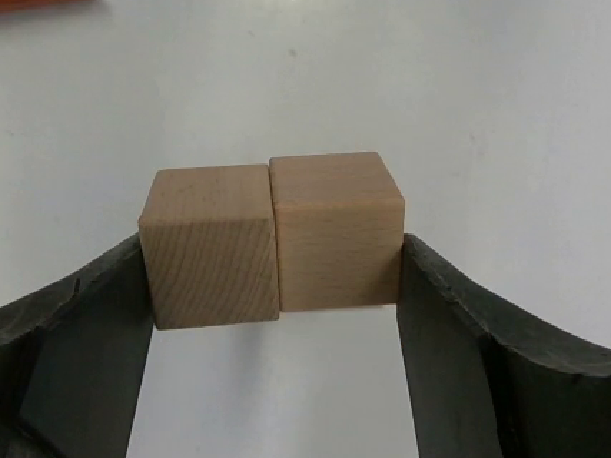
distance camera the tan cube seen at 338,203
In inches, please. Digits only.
4.9
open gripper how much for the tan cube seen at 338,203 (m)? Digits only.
0.029
